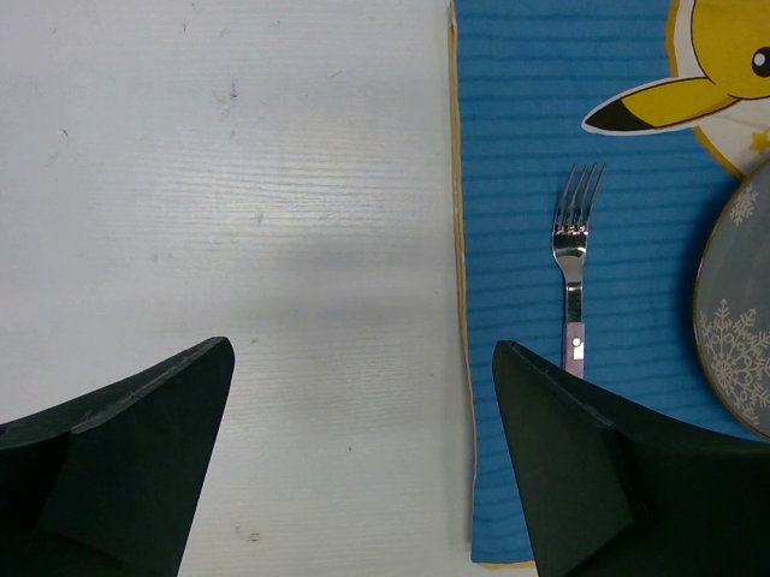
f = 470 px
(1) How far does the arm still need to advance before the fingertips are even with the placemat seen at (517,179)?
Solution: About 15.7 cm.
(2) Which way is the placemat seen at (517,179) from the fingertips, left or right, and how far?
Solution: Right by 8.9 cm.
